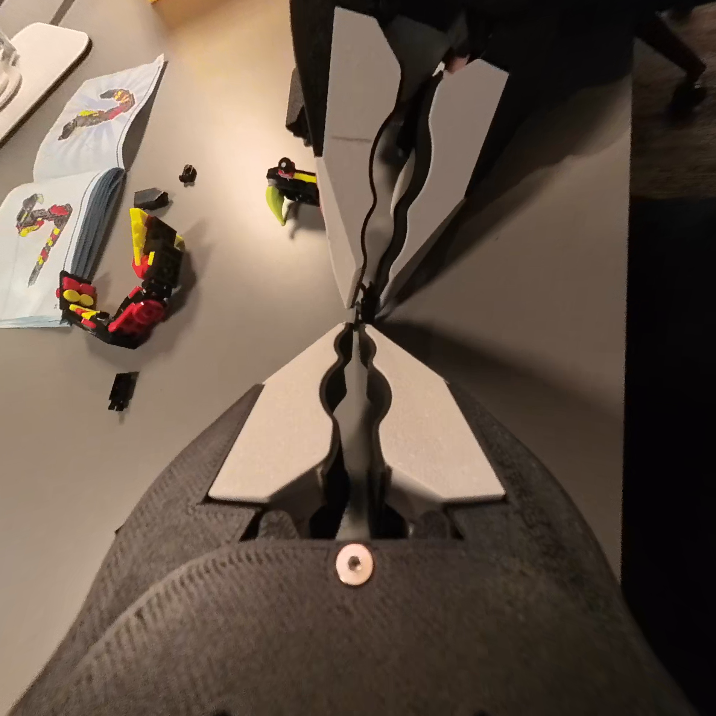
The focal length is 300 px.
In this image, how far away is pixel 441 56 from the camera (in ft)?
0.395

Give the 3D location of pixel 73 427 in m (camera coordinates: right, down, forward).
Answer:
(-0.172, 0.041, 0.183)

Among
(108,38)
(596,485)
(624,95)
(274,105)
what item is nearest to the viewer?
(596,485)

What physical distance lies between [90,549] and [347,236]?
0.667 ft

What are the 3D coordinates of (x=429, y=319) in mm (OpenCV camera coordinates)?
(35, -19, 151)

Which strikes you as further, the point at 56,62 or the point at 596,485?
the point at 56,62

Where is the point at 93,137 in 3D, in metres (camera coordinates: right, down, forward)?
(-0.225, -0.188, 0.256)

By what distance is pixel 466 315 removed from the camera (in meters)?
0.148

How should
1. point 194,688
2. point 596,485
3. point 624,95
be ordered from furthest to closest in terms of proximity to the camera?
1. point 624,95
2. point 596,485
3. point 194,688

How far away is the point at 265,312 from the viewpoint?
0.576 feet

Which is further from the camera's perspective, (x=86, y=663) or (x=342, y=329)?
(x=342, y=329)

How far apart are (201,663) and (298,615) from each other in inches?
0.52

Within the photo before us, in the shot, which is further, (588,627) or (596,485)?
(596,485)

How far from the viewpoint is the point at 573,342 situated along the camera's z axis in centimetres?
13.3

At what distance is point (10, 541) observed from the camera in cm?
16.9

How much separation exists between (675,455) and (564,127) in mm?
188

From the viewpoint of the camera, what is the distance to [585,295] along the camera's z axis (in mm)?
137

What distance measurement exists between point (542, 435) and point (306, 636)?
0.118 metres

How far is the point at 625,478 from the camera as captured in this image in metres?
0.161

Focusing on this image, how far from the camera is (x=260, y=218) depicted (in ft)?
0.647

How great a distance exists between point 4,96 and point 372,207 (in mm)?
477

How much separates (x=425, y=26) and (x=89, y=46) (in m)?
0.436

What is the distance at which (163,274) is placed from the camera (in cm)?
18.2
